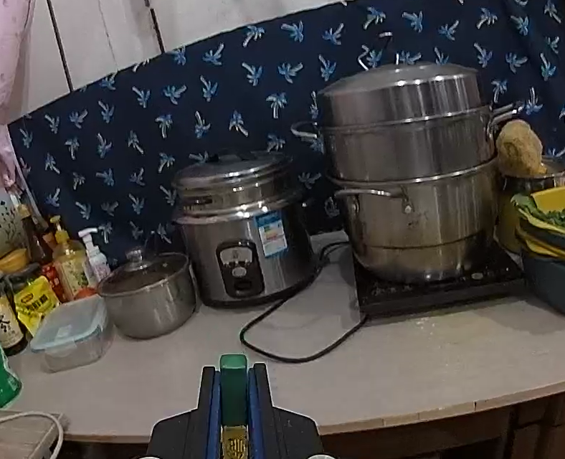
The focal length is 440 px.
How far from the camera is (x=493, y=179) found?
647 mm

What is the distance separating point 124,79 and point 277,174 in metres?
0.48

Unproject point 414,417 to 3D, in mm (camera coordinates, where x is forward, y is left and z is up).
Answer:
(477, -161, -217)

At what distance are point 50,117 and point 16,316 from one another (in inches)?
20.26

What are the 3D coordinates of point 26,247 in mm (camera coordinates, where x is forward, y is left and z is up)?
(992, 642, -35)

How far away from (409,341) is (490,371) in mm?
139

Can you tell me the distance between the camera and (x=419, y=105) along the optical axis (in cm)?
57.1

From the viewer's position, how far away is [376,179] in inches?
24.88

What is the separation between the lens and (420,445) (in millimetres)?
600

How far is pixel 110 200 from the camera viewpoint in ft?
3.64

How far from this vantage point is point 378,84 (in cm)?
58.5

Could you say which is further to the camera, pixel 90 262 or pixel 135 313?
pixel 90 262

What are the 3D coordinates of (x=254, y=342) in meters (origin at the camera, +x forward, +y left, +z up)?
(0.704, 0.045, -0.182)

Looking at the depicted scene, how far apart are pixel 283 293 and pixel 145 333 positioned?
26.8 cm

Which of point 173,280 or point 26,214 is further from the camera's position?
point 26,214

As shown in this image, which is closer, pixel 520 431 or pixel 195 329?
pixel 520 431

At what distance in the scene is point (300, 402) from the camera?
0.54 m

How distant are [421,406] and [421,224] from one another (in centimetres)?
26.3

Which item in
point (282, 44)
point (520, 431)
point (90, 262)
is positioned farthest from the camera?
point (90, 262)

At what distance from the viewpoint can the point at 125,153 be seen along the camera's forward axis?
1040mm

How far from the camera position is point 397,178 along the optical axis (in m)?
0.61

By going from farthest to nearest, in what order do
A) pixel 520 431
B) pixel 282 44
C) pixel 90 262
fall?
pixel 90 262
pixel 282 44
pixel 520 431

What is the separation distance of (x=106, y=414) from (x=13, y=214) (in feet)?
2.37
